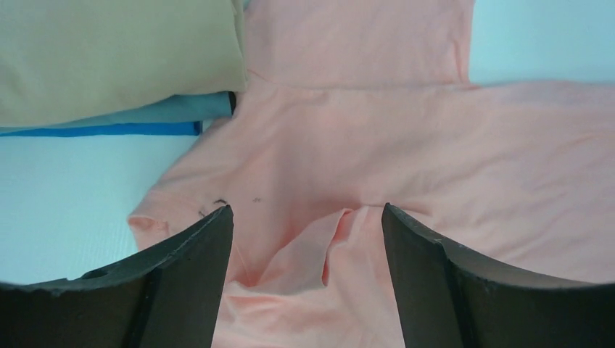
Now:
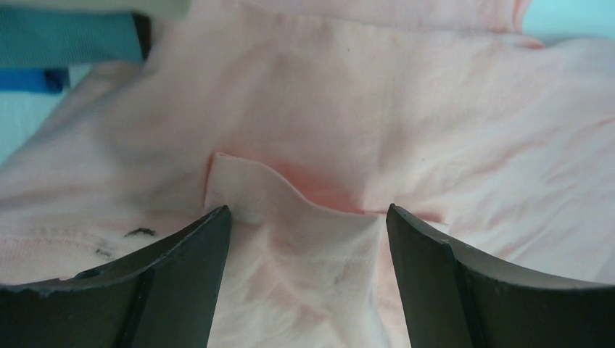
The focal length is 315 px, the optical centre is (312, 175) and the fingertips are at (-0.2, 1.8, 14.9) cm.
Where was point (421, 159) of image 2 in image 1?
[398, 166]
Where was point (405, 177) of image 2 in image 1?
[389, 179]
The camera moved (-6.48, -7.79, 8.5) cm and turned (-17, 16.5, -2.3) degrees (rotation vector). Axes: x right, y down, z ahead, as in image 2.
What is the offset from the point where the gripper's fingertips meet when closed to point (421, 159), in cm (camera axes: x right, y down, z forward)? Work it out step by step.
Match in image 1: (398, 166)
Lens distortion: small
Corrected for the turn = (398, 166) rotated by (17, -16.5, 2.3) degrees = (309, 72)
Disparity in x = 309 − 421 = -112 px
Pixels from centre = 309 − 312 = -3 px
Depth = (focal length × move right − pixels from centre × move ahead) ÷ disparity = (315 × (-6.48) − (-3) × 8.5) ÷ (-112) = (-2041.2 − (-25.5)) ÷ (-112) = -2015.7 ÷ (-112) = 18.0 cm
Right of the camera = (x − centre x) × depth ÷ focal length = (421 − 312) × 18.0 ÷ 315 = 6.2 cm
Down from the camera = (y − centre y) × depth ÷ focal length = (159 − 175) × 18.0 ÷ 315 = -0.9 cm
Offset = (right, down, depth) − fingertips = (6.2, -0.9, 18.0) − (-0.2, 1.8, 14.9) = (6.4, -2.7, 3.1) cm
Would closing now pinch that exact spot? no
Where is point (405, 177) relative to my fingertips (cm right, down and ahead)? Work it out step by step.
Match in image 1: (389, 179)
Lens distortion: small
Corrected for the turn = (389, 179) rotated by (17, -16.5, 2.3) degrees = (299, 85)
Disparity in x = 299 − 405 = -106 px
Pixels from centre = 299 − 312 = -13 px
Depth = (focal length × move right − pixels from centre × move ahead) ÷ disparity = (315 × (-6.48) − (-13) × 8.5) ÷ (-106) = (-2041.2 − (-110.5)) ÷ (-106) = -1930.7 ÷ (-106) = 18.2 cm
Right of the camera = (x − centre x) × depth ÷ focal length = (405 − 312) × 18.2 ÷ 315 = 5.4 cm
Down from the camera = (y − centre y) × depth ÷ focal length = (177 − 175) × 18.2 ÷ 315 = 0.1 cm
Offset = (right, down, depth) − fingertips = (5.4, 0.1, 18.2) − (-0.2, 1.8, 14.9) = (5.6, -1.7, 3.3) cm
Would closing now pinch that exact spot? no
